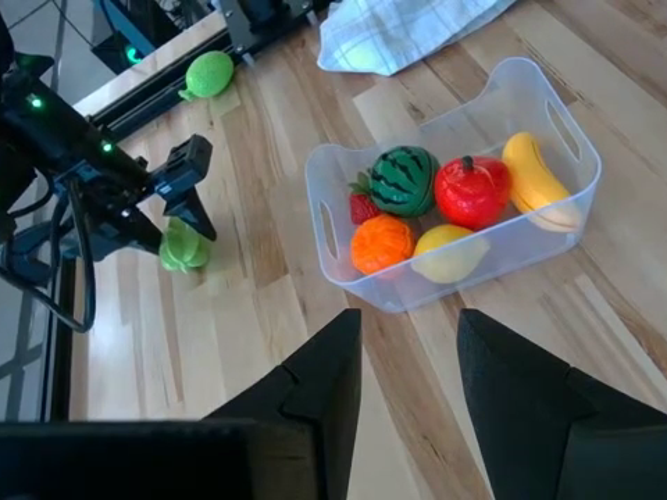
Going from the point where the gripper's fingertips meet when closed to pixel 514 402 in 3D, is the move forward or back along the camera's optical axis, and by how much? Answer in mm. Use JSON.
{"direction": "back", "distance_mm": 36}

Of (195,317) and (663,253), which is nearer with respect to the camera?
(663,253)

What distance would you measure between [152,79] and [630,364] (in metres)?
0.711

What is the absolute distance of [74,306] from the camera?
0.556m

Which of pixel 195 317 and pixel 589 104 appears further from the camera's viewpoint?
pixel 195 317

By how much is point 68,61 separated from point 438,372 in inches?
144.70

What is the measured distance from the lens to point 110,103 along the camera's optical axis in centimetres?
71.7

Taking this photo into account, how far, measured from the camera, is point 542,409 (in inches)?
2.47

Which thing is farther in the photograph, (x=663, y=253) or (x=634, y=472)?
(x=663, y=253)

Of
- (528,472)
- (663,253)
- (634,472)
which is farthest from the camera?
(663,253)

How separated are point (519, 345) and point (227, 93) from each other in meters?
0.616

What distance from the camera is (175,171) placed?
1.284 feet

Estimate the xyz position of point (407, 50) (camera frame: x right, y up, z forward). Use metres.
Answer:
(0.082, 0.218, 0.487)

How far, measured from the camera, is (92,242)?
0.400 metres

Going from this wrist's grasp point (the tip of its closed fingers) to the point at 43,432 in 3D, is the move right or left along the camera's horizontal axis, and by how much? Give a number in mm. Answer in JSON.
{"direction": "left", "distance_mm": 43}

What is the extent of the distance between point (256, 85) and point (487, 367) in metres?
0.587

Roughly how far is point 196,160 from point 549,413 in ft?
1.233

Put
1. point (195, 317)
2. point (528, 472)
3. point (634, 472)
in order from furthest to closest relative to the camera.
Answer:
point (195, 317)
point (528, 472)
point (634, 472)

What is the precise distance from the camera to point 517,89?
1.207ft

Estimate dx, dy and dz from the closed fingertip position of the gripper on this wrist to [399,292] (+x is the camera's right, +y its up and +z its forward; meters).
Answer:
(0.028, -0.011, 0.219)

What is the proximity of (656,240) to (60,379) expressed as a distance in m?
0.565

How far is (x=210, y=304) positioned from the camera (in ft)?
1.512

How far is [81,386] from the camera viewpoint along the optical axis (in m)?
0.488

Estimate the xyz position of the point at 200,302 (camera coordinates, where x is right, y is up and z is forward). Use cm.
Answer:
(-13.2, -5.3, 46.8)

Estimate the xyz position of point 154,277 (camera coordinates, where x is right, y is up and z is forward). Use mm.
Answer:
(-196, -30, 517)

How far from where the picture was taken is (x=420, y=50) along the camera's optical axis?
48.4cm

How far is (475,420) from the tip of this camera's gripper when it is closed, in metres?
0.025
